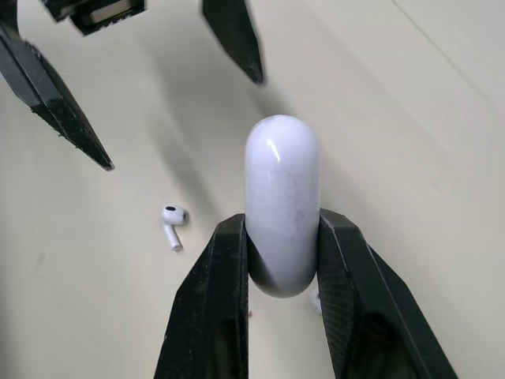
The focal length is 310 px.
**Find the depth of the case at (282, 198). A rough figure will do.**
3 inches

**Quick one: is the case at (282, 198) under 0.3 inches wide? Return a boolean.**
false

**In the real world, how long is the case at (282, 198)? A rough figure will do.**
2 inches

